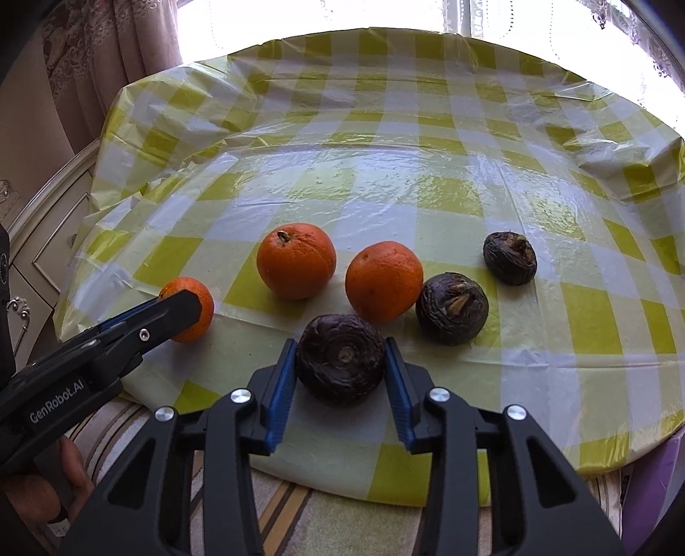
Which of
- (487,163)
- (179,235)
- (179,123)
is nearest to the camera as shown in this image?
(179,235)

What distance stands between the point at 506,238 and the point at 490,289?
0.116 ft

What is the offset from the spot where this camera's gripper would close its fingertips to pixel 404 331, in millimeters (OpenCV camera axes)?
(32, -10, 7)

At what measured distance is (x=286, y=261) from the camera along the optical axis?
134 mm

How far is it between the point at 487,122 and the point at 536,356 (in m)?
0.39

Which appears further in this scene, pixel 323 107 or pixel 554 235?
pixel 323 107

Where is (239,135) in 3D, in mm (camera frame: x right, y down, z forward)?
(-158, -225, 341)

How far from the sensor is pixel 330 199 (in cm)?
21.6

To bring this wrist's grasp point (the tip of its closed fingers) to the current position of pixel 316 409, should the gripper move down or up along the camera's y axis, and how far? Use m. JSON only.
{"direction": "down", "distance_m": 0.025}

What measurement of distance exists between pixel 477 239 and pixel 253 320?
16.1 cm

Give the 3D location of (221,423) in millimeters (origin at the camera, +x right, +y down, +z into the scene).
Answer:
(-34, 41, 62)

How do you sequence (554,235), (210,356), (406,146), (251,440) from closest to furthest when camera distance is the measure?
1. (251,440)
2. (210,356)
3. (554,235)
4. (406,146)

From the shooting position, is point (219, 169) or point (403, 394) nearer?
point (403, 394)

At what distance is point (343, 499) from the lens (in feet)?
0.29

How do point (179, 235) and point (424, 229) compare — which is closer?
point (424, 229)

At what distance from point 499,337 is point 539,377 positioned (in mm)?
34

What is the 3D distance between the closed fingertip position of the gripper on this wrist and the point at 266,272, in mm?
60

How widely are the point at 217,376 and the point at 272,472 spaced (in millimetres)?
61

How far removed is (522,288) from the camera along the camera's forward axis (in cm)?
14.2

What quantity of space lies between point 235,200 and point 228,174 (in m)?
0.07

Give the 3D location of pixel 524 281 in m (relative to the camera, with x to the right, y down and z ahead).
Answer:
(0.114, 0.000, 0.136)

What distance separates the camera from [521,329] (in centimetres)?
12.6

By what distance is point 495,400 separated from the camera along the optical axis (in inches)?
4.16

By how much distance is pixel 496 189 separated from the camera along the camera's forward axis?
209 millimetres

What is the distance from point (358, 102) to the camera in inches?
15.14

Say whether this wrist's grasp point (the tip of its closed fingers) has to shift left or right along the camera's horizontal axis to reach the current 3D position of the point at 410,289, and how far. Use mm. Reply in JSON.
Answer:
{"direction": "right", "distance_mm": 31}

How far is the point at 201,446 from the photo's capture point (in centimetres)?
6.2
